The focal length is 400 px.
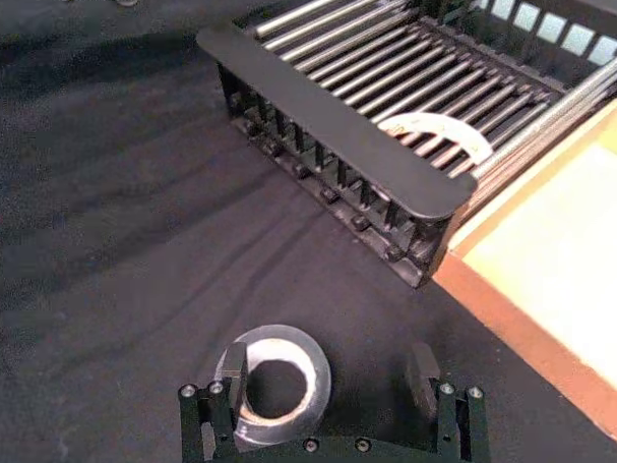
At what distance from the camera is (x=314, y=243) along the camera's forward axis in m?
0.28

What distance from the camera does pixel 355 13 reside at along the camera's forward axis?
37.9cm

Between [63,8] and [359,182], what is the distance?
1.480 ft

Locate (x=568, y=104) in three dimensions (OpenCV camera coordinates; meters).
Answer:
(0.154, -0.075, 0.234)

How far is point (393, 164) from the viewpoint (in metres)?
0.20

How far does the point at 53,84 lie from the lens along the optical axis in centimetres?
39.6

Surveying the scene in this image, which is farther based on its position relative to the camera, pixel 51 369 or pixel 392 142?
pixel 51 369

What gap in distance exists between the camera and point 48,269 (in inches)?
10.78

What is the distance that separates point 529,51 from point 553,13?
1.57 inches

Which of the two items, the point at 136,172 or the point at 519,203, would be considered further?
the point at 136,172

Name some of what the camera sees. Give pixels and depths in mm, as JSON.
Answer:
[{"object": "silver tape", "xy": [314, 364], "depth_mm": 204}]

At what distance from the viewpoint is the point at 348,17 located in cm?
37.4

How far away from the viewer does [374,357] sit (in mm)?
229

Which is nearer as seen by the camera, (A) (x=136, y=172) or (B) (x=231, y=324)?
(B) (x=231, y=324)

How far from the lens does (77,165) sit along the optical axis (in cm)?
33.0

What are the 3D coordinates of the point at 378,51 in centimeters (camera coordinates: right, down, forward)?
(6.7, -17.1, 38.0)

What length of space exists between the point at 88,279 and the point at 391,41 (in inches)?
13.59

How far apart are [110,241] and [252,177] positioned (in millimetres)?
112
